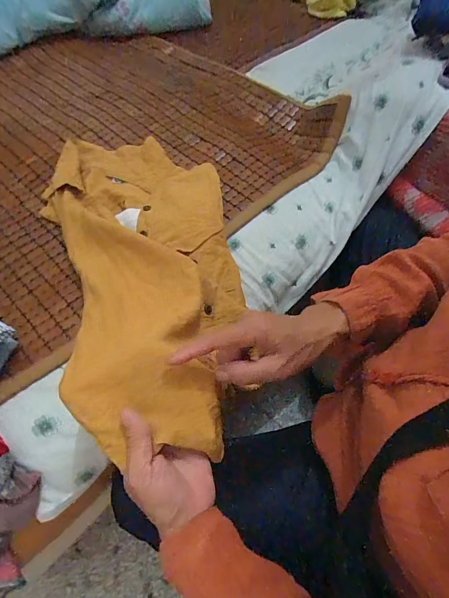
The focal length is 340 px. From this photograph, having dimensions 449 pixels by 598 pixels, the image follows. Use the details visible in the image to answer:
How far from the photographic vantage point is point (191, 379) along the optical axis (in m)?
0.312

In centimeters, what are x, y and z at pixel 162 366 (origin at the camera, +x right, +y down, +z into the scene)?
(-5.7, 6.2, 30.8)

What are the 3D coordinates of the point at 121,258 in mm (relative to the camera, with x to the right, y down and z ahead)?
(-141, -54, 472)

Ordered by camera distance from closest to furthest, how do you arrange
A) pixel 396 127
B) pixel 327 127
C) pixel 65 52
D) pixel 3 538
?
pixel 3 538 → pixel 396 127 → pixel 327 127 → pixel 65 52

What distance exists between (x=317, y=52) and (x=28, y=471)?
3.851 feet

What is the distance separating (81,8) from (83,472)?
1042 mm

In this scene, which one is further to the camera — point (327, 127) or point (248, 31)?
point (248, 31)

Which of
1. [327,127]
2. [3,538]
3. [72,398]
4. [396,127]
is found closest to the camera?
[72,398]

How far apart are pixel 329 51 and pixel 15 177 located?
0.918 m

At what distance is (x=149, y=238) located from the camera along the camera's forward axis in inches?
19.17

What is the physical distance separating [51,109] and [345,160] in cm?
59.6

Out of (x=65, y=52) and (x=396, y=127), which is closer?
(x=396, y=127)

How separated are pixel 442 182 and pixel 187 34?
795 mm

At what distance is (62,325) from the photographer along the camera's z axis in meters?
0.472

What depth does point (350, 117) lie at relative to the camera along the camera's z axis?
0.657 metres

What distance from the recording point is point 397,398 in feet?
0.902

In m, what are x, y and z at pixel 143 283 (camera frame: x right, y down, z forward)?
(-0.104, -0.018, 0.441)

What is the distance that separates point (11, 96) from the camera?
2.498 ft

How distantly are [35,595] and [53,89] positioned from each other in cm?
104.9

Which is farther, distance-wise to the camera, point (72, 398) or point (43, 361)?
point (43, 361)

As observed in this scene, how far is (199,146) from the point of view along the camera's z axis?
26.66 inches

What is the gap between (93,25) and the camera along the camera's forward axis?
3.034 ft

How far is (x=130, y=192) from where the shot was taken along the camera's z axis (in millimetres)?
579
